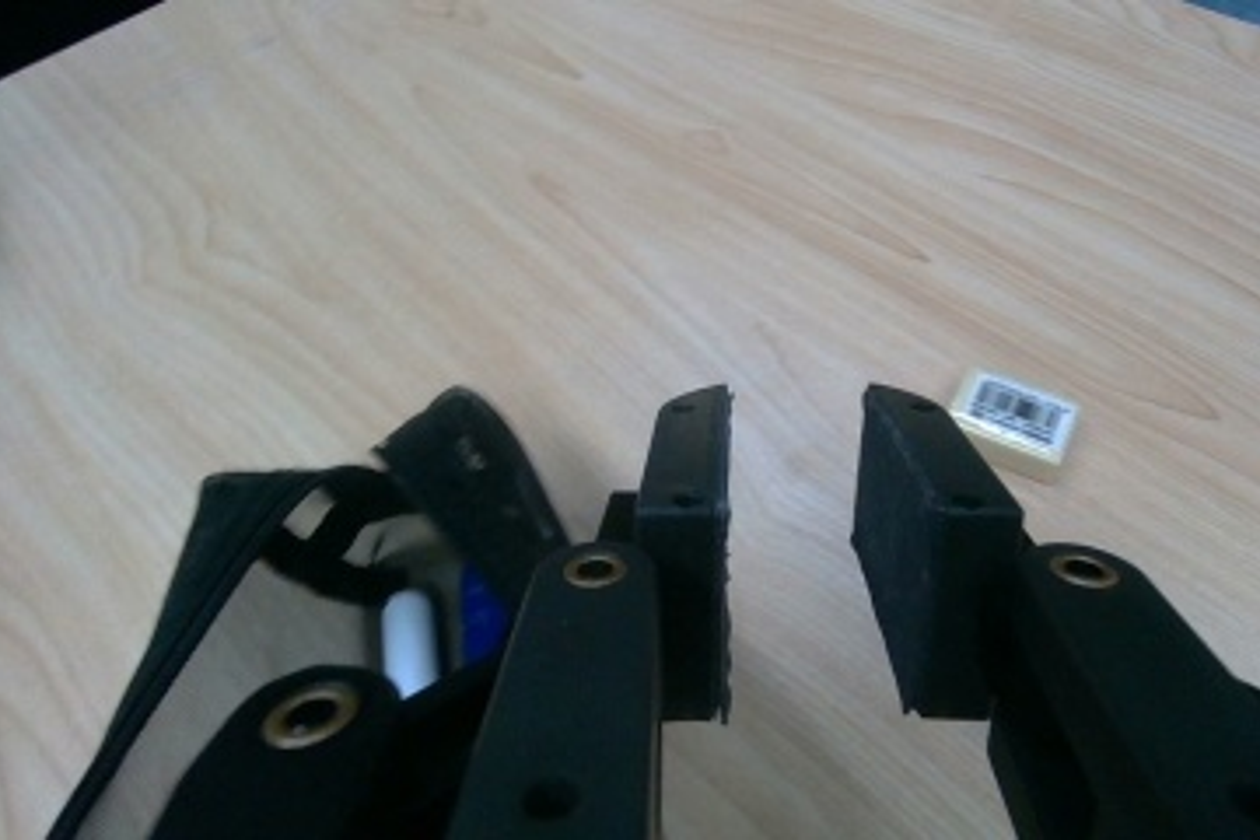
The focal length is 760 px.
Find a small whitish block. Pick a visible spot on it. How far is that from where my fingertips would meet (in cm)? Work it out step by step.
Where the fingertips would meet: at (780, 463), depth: about 11.2 cm
Small whitish block: at (1016, 421), depth: about 20.6 cm
Forward = object depth - fingertip depth = 20.6 - 11.2 = 9.4 cm
Right of the fingertips: about 7.2 cm
Down from the fingertips: about -0.6 cm
Straight-line distance = sqrt(forward^2 + right^2 + down^2) = sqrt(9.4^2 + 7.2^2 + (-0.6)^2) = 11.9 cm
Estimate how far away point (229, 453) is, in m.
0.239
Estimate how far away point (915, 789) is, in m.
0.173
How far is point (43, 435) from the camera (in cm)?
24.9
